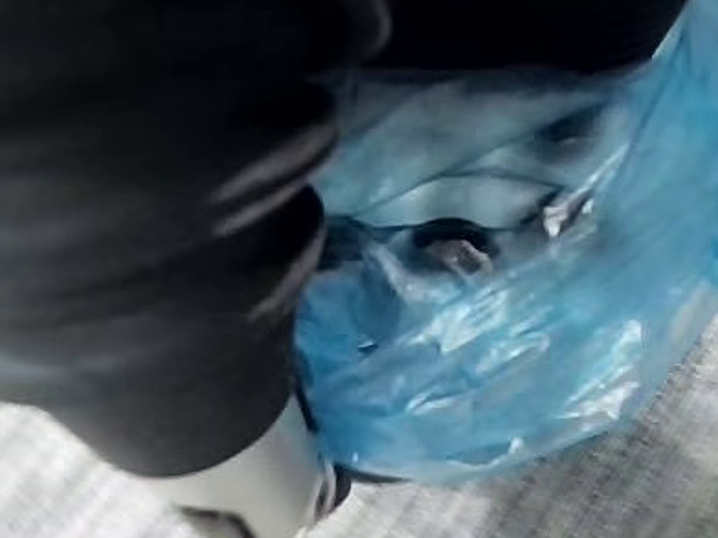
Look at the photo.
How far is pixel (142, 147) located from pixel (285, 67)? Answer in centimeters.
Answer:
1.8 cm
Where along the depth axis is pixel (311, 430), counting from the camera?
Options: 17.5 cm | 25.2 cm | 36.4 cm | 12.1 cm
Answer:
12.1 cm
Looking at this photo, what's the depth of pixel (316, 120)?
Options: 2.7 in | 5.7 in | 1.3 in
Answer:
2.7 in
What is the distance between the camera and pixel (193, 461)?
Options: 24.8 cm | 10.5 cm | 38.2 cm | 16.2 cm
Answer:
10.5 cm
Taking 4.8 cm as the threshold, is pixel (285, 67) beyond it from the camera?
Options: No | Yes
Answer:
Yes
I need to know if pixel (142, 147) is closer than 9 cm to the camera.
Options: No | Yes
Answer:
Yes
